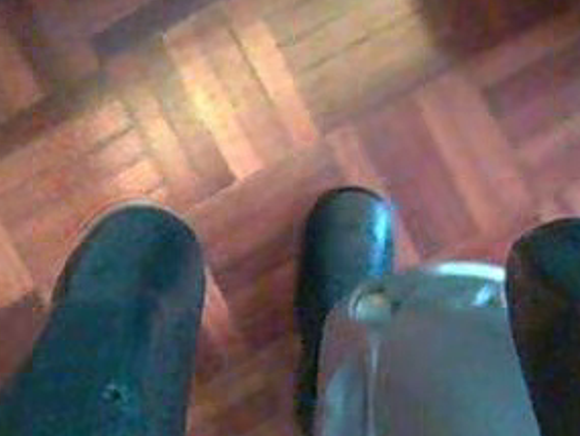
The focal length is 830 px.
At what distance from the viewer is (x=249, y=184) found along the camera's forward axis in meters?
0.65

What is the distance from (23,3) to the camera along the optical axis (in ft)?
2.04

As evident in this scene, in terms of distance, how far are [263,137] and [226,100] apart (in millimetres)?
40

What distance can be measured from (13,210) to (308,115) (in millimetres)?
242

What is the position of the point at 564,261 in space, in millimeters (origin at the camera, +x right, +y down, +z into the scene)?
(30, 5, 90)

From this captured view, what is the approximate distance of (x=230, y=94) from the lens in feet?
2.08

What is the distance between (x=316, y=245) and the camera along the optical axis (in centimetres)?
62.3

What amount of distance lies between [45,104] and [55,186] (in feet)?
0.21

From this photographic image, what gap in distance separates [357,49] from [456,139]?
106mm

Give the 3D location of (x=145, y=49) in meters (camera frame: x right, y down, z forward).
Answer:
(-0.111, -0.128, 0.629)

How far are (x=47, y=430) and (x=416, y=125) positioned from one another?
0.60m

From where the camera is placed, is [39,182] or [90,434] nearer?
[90,434]

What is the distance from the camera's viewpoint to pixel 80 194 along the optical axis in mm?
642

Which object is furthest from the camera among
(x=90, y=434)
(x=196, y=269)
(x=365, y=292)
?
(x=365, y=292)

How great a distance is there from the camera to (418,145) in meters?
0.65

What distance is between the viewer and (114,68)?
2.070 ft

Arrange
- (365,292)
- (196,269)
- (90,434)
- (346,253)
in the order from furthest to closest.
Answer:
1. (346,253)
2. (365,292)
3. (196,269)
4. (90,434)

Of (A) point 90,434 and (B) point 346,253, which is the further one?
(B) point 346,253

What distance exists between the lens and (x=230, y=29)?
63.0cm

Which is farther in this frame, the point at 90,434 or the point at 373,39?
the point at 373,39

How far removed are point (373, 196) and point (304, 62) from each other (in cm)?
11.7

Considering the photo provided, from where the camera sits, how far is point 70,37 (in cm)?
62.7

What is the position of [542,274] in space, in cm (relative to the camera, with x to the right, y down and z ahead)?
(2.9, 0.6, 9.4)
